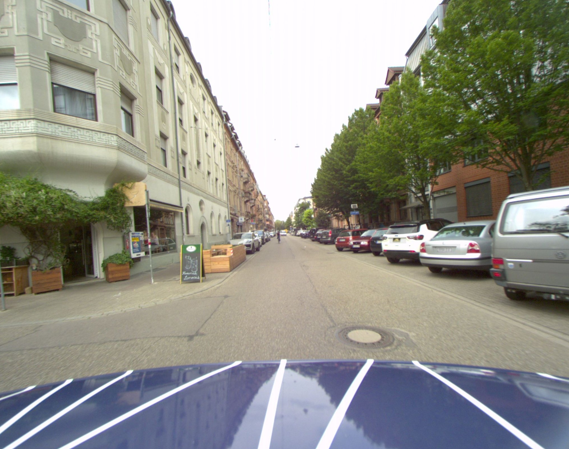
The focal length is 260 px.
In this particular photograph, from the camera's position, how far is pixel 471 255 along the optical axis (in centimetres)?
618

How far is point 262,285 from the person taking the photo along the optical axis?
7.84 meters

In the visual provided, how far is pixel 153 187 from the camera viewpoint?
1286 centimetres

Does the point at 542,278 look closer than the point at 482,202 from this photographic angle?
Yes

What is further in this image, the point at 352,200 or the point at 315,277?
the point at 352,200

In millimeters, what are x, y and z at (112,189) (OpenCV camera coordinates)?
(-6279, -1275, 9407)

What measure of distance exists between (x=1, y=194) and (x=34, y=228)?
1.14 m

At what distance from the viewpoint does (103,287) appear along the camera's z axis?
9027 millimetres

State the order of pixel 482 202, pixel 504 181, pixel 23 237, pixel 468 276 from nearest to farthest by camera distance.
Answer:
pixel 468 276 < pixel 23 237 < pixel 504 181 < pixel 482 202

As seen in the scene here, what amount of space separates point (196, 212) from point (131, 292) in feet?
38.3

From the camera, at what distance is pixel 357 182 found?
95.3ft

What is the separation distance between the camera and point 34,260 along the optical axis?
8.09 m

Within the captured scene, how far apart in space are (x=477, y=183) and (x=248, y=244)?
1643 centimetres

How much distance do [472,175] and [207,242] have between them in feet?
67.8

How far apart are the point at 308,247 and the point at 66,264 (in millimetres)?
18346

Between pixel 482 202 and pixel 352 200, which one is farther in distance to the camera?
pixel 352 200

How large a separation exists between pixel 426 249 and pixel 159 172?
12.8 m

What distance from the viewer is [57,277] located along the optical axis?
7.93m

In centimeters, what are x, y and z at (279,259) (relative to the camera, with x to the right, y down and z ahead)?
(-29, 209, 1527)

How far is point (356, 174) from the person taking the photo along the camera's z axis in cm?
2619

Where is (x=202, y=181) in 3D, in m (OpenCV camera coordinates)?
(-6.78, -3.49, 21.20)

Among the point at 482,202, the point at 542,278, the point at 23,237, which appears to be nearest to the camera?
the point at 542,278

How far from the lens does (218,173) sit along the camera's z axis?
27.5 m
